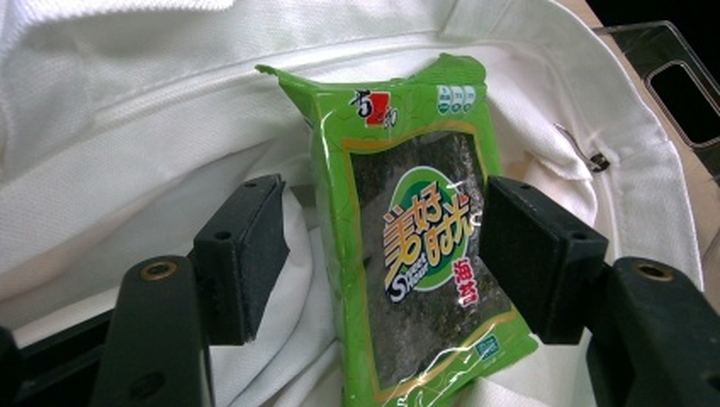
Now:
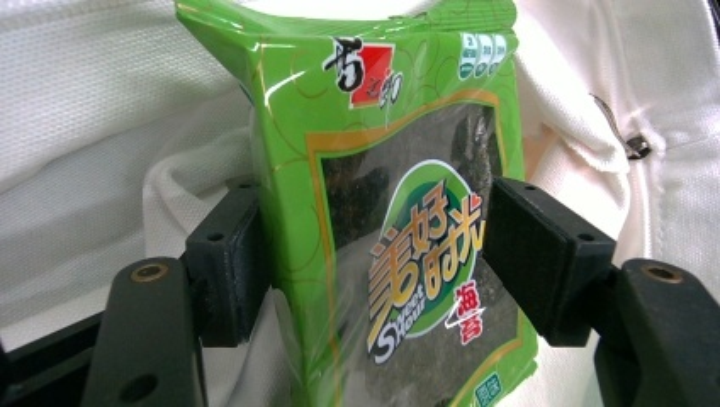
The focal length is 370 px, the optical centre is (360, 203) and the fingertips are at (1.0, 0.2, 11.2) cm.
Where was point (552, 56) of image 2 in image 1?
[521, 99]
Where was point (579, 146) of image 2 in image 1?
[550, 162]
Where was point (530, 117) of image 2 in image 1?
[512, 146]
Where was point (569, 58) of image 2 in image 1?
[538, 100]
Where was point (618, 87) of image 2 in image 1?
[576, 118]
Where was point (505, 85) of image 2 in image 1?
[480, 119]
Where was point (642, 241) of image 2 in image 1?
[611, 233]
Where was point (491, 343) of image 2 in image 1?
[488, 310]
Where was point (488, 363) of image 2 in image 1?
[486, 326]
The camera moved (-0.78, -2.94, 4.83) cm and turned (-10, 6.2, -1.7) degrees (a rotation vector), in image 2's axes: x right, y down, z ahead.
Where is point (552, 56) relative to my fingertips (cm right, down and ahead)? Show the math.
In image 1: (521, 99)
Lens distortion: small
Without the rotation = (521, 99) rotated by (10, -6.2, 1.7) degrees = (488, 36)
Disparity in x = 488 - 552 = -64 px
Pixels from centre = 488 - 360 = 128 px
Depth = (focal length * move right - pixels from centre * move ahead) / disparity = (370 * (-0.78) - 128 * 4.83) / (-64) = (-288.6 - 618.24) / (-64) = -906.84 / (-64) = 14.2 cm
Right of the camera = (x - centre x) * depth / focal length = (552 - 360) * 14.2 / 370 = 7.4 cm
Down from the camera = (y - centre y) * depth / focal length = (56 - 203) * 14.2 / 370 = -5.6 cm
Offset = (right, down, depth) - fingertips = (7.4, -5.6, 14.2) - (1.0, 0.2, 11.2) = (6.4, -5.8, 3.0) cm
Would closing now pinch that exact spot? no
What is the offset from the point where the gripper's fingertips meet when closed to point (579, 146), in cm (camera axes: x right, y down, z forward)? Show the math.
In image 1: (550, 162)
Lens distortion: small
Without the rotation = (550, 162) rotated by (10, -6.2, 1.7) degrees = (509, 103)
Disparity in x = 509 - 579 = -70 px
Pixels from centre = 509 - 360 = 149 px
Depth = (focal length * move right - pixels from centre * move ahead) / disparity = (370 * (-0.78) - 149 * 4.83) / (-70) = (-288.6 - 719.67) / (-70) = -1008.27 / (-70) = 14.4 cm
Right of the camera = (x - centre x) * depth / focal length = (579 - 360) * 14.4 / 370 = 8.5 cm
Down from the camera = (y - centre y) * depth / focal length = (146 - 203) * 14.4 / 370 = -2.2 cm
Offset = (right, down, depth) - fingertips = (8.5, -2.2, 14.4) - (1.0, 0.2, 11.2) = (7.5, -2.4, 3.2) cm
Would closing now pinch that exact spot? no
